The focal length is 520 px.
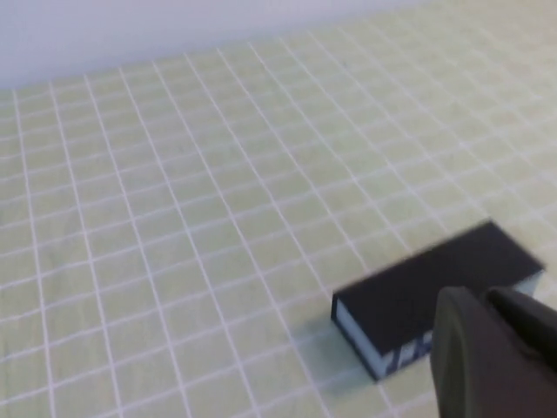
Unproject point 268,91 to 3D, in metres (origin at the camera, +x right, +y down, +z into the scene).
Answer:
(-0.009, -0.176, 0.737)

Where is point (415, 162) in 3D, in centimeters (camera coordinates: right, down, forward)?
(16.6, -6.4, 62.1)

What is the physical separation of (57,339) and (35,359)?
0.023m

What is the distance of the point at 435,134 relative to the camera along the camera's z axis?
2.156 feet

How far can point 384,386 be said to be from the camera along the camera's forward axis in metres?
0.424

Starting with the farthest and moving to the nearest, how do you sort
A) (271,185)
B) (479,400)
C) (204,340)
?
(271,185), (204,340), (479,400)

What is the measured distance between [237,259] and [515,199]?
30.8 cm

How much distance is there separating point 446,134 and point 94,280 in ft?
1.463

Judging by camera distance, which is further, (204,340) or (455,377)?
(204,340)

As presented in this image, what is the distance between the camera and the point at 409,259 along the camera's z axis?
17.60 inches

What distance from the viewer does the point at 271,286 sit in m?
0.499

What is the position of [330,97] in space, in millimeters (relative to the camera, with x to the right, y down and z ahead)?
(76, -164, 722)

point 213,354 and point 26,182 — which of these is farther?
point 26,182

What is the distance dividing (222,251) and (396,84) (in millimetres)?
376

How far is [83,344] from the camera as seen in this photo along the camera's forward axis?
0.459 m

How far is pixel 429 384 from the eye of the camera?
1.392 feet

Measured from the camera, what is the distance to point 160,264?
522 mm

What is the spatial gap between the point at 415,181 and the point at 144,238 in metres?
0.306

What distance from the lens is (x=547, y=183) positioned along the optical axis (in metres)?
0.588

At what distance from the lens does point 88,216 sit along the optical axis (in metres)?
0.573

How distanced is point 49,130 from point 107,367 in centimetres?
37.6

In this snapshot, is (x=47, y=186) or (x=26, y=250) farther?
(x=47, y=186)

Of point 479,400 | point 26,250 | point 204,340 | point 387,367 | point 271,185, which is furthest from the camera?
point 271,185
